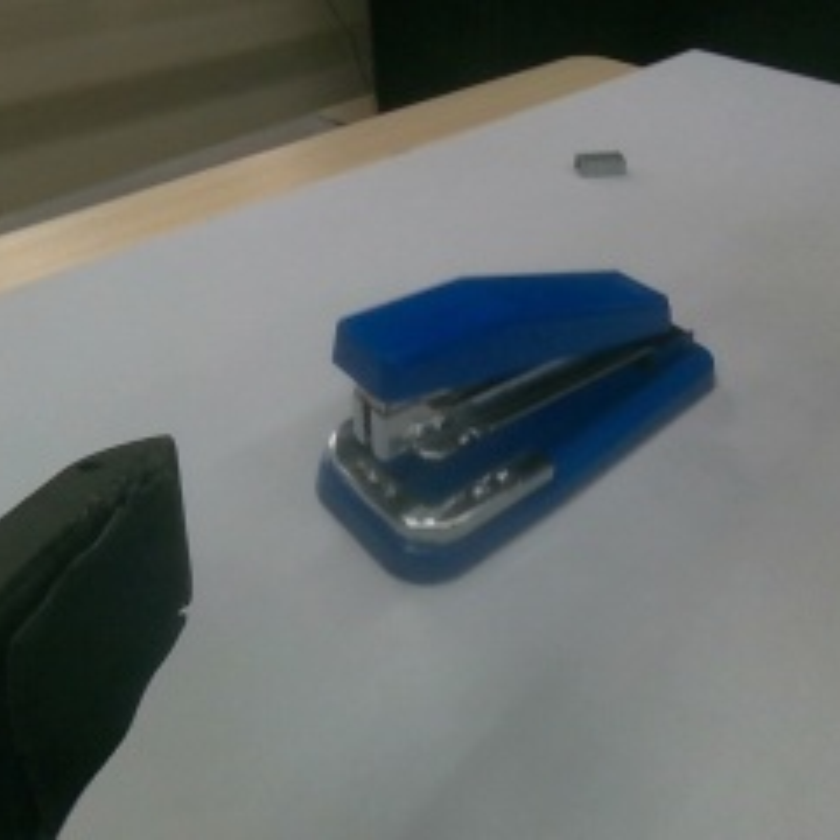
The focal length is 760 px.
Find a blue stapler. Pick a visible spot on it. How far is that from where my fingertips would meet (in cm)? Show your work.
Where the fingertips would meet: at (509, 470), depth ≈ 11.4 cm
Blue stapler: at (519, 372), depth ≈ 21.4 cm
Ahead = object depth - fingertip depth = 21.4 - 11.4 = 10.0 cm
Right of the fingertips ≈ 1.1 cm
Down from the fingertips ≈ -2.1 cm
Distance = sqrt(ahead^2 + right^2 + down^2) = sqrt(10.0^2 + 1.1^2 + (-2.1)^2) = 10.3 cm
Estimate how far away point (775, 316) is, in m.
0.292
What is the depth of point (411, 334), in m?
0.181
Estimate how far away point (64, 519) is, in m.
0.071
